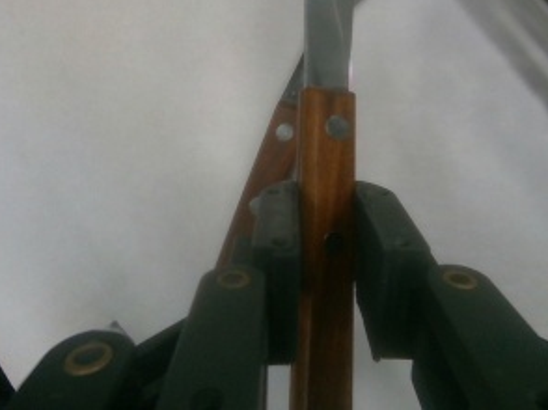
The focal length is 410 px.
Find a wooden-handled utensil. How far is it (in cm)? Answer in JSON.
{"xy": [327, 196], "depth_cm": 8.1}
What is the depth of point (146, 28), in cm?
15.7
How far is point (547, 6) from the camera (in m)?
0.144
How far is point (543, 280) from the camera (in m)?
0.138
